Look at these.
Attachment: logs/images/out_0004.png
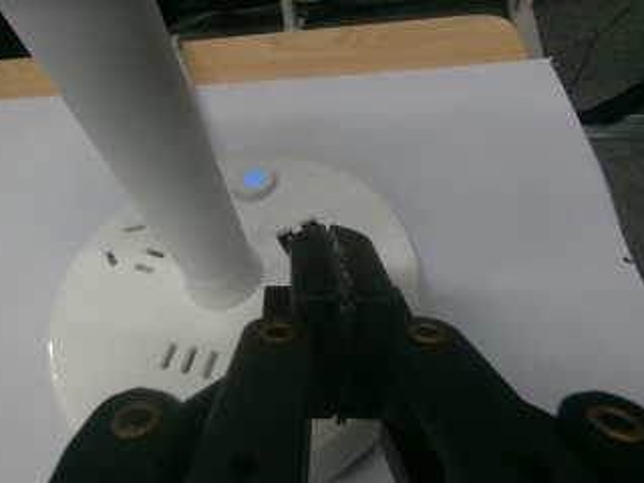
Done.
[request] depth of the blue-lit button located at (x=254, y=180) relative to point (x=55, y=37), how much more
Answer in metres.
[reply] 0.096 meters
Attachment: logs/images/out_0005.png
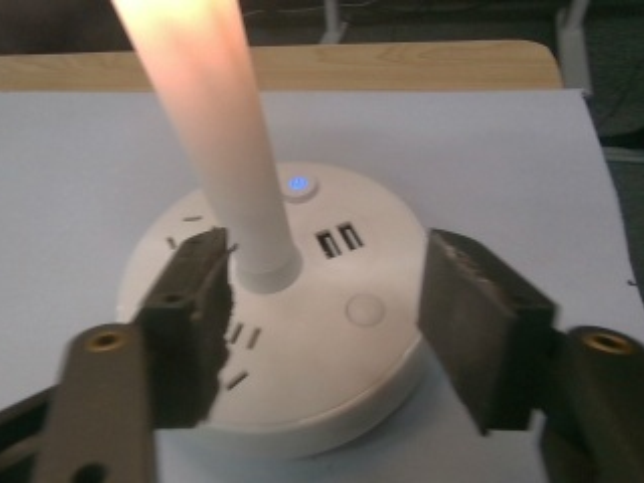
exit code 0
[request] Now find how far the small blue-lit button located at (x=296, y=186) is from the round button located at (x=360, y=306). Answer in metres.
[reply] 0.061 meters
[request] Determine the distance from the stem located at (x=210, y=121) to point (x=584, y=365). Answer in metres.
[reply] 0.083 meters
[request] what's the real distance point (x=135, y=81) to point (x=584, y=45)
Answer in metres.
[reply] 1.452 meters
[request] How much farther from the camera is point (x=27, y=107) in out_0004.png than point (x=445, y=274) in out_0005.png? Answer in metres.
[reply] 0.183 meters
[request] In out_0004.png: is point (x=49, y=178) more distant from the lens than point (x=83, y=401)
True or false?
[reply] true
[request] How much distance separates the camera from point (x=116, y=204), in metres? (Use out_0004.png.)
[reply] 0.208 meters
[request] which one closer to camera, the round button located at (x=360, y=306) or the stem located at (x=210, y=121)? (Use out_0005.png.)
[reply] the stem
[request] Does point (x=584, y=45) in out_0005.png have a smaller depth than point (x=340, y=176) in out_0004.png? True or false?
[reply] false
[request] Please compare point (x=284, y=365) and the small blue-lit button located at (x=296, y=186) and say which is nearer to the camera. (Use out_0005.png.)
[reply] point (x=284, y=365)
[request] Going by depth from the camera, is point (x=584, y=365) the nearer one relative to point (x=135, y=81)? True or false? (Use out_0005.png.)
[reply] true
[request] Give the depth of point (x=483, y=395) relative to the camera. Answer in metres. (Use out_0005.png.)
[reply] 0.079 meters
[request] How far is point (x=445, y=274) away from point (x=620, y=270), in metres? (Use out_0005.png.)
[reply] 0.126 meters
